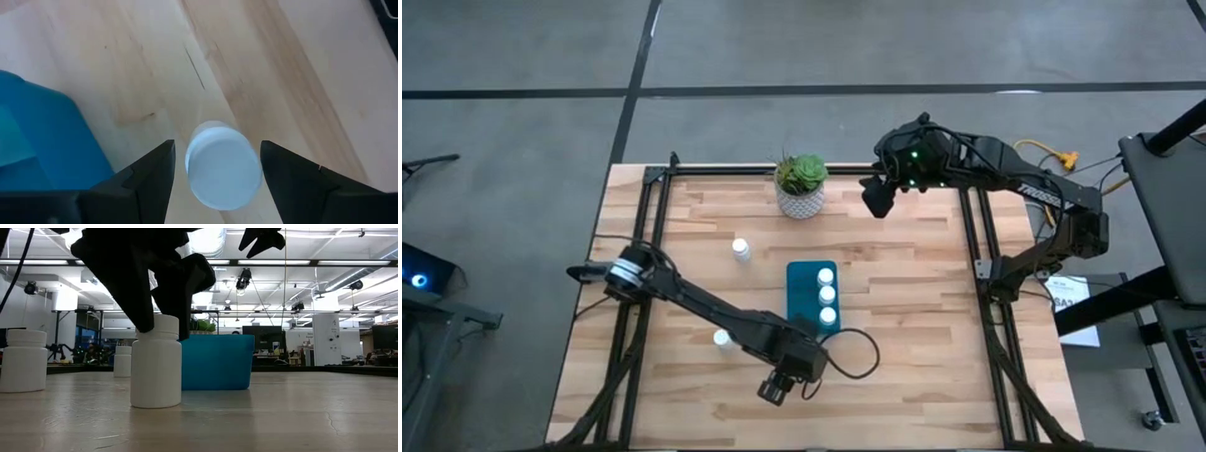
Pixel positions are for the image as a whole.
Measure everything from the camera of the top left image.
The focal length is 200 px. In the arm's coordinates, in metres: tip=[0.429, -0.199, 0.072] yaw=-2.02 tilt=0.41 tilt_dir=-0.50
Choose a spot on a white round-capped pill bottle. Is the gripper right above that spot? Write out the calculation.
White round-capped pill bottle: pixel (222, 165)
Where the gripper would land: (219, 149)
Error right in the image ≈ -0.001 m
Error up in the image ≈ -0.006 m
Image right, in the arm's axes = (cos(yaw), sin(yaw)) = (cos(-2.02), sin(-2.02)) = (-0.434, -0.901)
Image up, in the arm's axes = (-sin(yaw), cos(yaw)) = (0.901, -0.434)
Move = error right × image right + error up × image up = -0.001 × (-0.434, -0.901) + (-0.006) × (0.901, -0.434) = (-0.005, 0.004) m
New position = tip + move = (0.429, -0.199) + (-0.005, 0.004) = (0.424, -0.195) m
Length of the move = √((-0.005)² + 0.004²) = 0.006 m
Lined up (within 0.02 m)? 0.006 < 0.02, so yes
